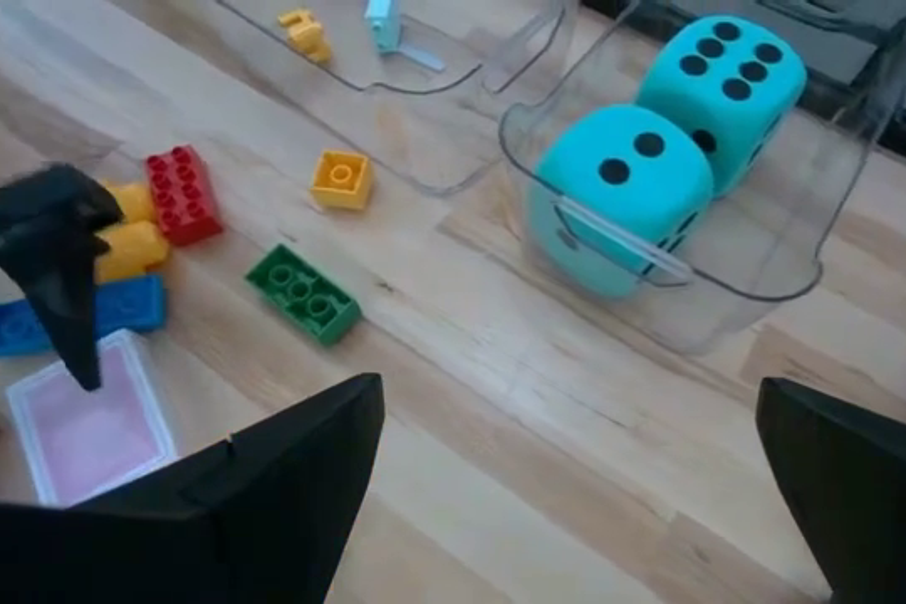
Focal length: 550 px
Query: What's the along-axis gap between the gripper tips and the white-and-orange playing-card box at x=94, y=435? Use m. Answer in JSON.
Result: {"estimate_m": 0.153}
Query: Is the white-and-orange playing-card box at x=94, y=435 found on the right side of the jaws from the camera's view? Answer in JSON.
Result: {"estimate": false}
